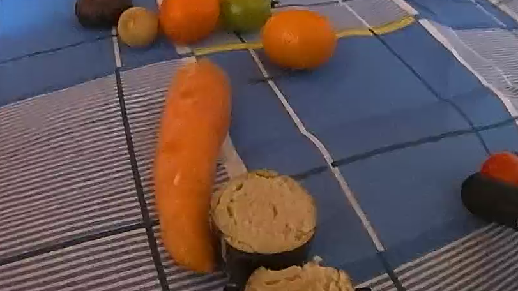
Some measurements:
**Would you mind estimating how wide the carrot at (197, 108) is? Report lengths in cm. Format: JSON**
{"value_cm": 2.2}

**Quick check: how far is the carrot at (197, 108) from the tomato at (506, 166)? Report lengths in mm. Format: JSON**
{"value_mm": 135}

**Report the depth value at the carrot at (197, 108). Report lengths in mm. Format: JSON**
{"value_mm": 149}

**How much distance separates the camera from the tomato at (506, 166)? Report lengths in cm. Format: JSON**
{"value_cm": 15.7}

